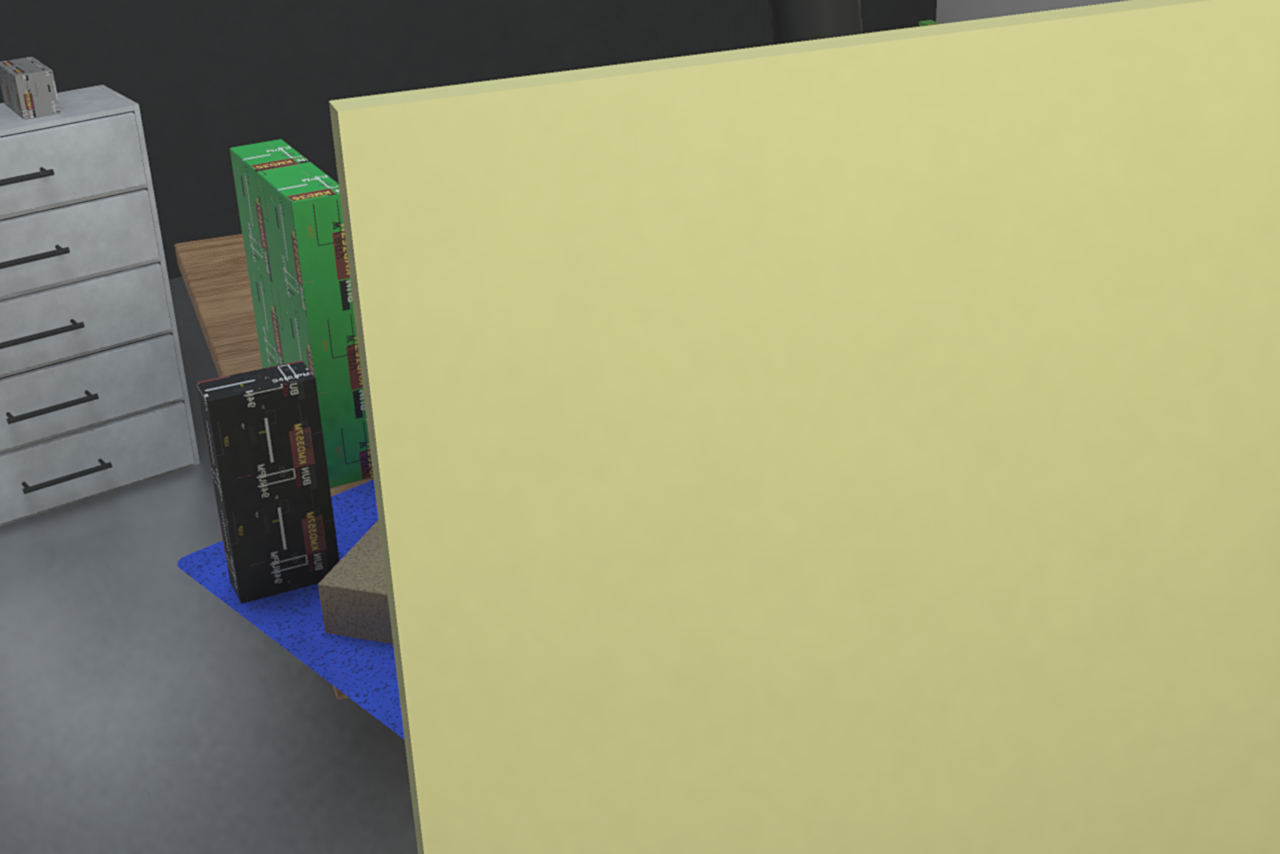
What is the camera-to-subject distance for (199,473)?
123.02 inches

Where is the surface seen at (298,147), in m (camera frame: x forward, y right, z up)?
(4.146, -0.860, 0.704)

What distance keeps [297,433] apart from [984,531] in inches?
24.07

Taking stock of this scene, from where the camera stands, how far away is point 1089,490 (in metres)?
0.984

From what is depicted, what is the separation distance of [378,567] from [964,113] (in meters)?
0.675

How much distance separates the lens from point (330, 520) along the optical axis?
138.5 centimetres

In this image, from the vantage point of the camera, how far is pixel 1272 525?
1.054 metres

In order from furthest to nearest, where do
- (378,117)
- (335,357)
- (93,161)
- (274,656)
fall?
1. (93,161)
2. (274,656)
3. (335,357)
4. (378,117)

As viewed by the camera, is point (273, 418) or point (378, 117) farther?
point (273, 418)

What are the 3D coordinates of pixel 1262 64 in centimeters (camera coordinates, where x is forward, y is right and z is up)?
(90.1, 34.1, 19.9)

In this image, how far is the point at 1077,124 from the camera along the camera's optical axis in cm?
87.4

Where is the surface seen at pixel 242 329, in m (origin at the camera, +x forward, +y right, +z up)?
(1.919, -0.464, 0.114)

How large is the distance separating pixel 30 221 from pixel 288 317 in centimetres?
146.2

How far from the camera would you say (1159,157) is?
90.2 centimetres

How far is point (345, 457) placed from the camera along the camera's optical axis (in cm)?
155.4

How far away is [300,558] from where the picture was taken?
4.549 ft

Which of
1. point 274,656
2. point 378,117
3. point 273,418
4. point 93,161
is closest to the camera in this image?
point 378,117

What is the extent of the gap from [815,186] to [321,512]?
26.76 inches

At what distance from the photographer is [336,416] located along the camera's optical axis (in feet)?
5.029

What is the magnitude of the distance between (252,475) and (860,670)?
0.582 m

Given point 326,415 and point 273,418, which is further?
point 326,415

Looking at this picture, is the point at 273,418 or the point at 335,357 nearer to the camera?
the point at 273,418

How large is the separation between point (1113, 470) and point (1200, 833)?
0.330m
